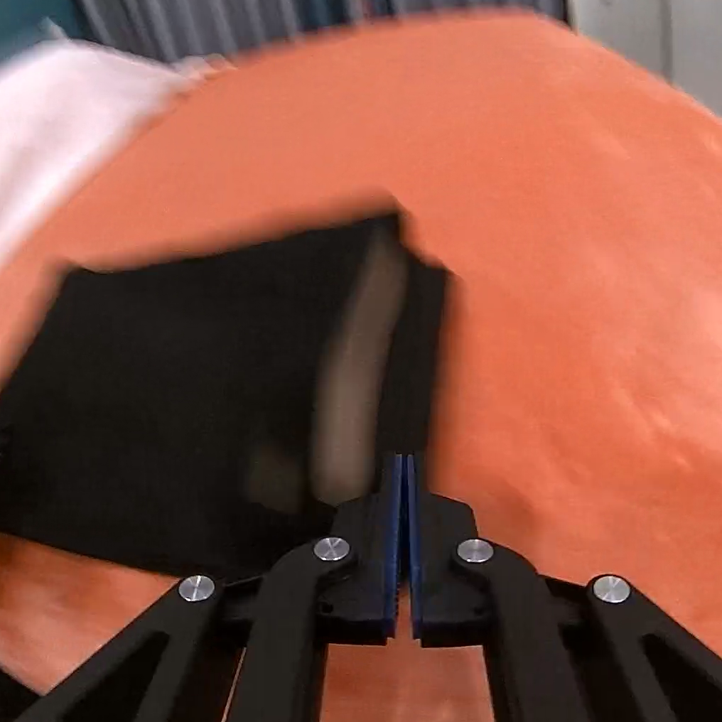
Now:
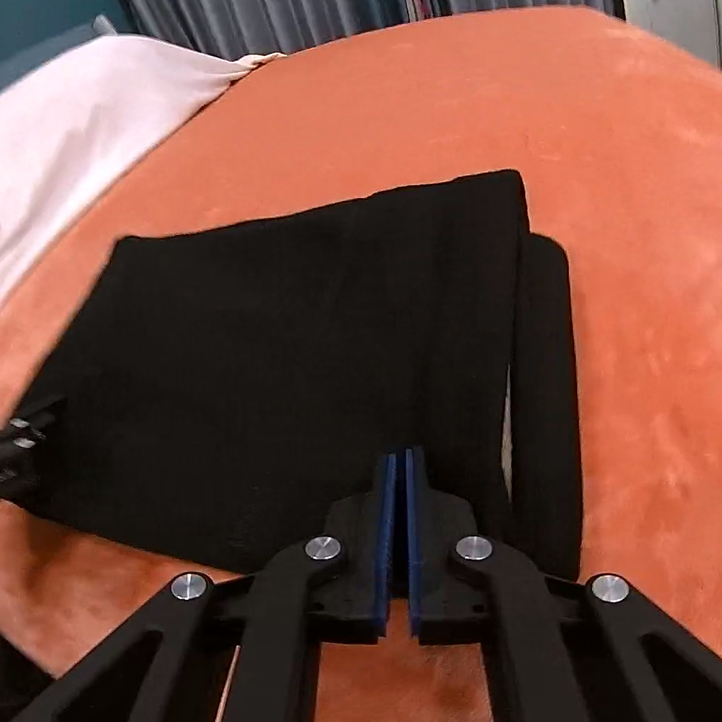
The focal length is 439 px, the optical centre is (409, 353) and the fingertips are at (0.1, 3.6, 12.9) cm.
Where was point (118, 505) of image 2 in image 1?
[71, 519]
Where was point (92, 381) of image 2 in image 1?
[41, 405]
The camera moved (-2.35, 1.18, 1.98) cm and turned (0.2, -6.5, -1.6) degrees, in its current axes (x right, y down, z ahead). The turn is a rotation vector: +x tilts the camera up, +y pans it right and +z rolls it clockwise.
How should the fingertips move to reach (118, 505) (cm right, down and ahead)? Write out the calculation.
Match in image 1: (71, 519)
Lens distortion: too large to triangulate
Depth by eye: about 15.8 cm
Right of the camera: about -13.2 cm
Down from the camera: about 6.9 cm
From the fingertips = (right, down, depth) - fingertips = (-13.2, 6.9, 15.8) - (0.1, 3.6, 12.9) = (-13.3, 3.3, 2.9) cm
Is that point where the fingertips would close? no
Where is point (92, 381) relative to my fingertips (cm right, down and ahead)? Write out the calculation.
Match in image 1: (41, 405)
Lens distortion: too large to triangulate
Depth by eye: about 19.8 cm
Right of the camera: about -17.8 cm
Down from the camera: about 1.6 cm
From the fingertips = (right, down, depth) - fingertips = (-17.8, 1.6, 19.8) - (0.1, 3.6, 12.9) = (-17.9, -2.0, 6.9) cm
Is that point where the fingertips would close? no
